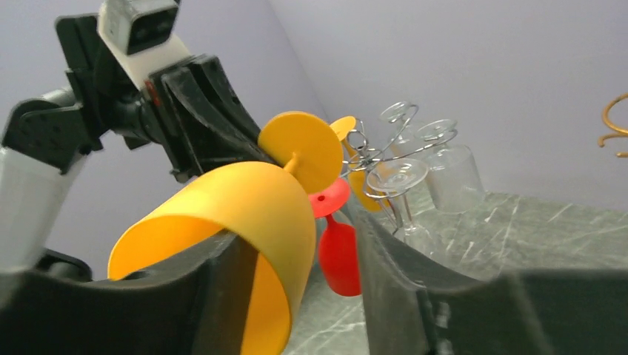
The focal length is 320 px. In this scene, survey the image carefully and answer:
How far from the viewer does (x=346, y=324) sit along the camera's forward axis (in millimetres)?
634

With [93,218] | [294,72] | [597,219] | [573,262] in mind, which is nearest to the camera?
[573,262]

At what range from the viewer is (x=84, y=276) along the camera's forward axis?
1.468 feet

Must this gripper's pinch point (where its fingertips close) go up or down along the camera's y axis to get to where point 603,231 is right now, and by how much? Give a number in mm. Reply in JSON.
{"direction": "down", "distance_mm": 78}

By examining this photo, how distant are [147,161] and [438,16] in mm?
704

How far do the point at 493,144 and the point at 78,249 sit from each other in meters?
0.929

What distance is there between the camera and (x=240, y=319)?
0.100 metres

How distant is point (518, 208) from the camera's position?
0.677 m

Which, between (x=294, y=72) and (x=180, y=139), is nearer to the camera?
(x=180, y=139)

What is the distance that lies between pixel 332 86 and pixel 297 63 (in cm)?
13.1

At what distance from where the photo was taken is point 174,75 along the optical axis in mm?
248

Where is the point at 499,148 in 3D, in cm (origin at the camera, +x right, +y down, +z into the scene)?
(38.2, -5.9, 67.8)

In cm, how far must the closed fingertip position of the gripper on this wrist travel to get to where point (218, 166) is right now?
16.2

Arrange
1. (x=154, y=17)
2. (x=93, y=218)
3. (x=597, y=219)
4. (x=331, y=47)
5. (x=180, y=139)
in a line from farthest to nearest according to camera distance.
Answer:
1. (x=331, y=47)
2. (x=93, y=218)
3. (x=597, y=219)
4. (x=180, y=139)
5. (x=154, y=17)

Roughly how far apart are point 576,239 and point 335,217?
17.76 inches

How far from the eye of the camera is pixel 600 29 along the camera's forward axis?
0.452 metres

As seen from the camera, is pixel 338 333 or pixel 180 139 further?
pixel 338 333

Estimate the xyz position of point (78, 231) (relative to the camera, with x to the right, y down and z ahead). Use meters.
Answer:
(-0.526, 0.120, 0.692)

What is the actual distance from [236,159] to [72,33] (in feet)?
0.602

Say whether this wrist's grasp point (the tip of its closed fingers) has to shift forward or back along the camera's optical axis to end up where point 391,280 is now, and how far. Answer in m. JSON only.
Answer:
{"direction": "back", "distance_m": 0.077}

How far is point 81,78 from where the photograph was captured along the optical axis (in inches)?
11.63

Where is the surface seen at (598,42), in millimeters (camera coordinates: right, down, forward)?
(405, -194, 461)

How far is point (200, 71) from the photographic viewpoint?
0.868 ft

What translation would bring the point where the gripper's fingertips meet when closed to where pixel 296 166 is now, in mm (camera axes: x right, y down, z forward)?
(-13, -27, 116)

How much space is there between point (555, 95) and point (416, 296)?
0.650 m

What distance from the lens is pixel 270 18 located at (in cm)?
89.2
